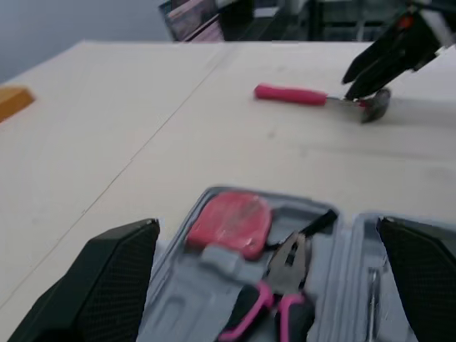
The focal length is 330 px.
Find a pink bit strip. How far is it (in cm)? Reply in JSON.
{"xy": [266, 298], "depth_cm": 20.3}
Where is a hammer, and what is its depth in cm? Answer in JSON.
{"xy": [373, 106], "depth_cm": 36.7}
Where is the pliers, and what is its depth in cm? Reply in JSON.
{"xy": [279, 288], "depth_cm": 20.8}
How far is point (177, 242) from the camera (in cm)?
24.6
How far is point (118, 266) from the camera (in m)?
0.071
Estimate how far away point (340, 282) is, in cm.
20.6
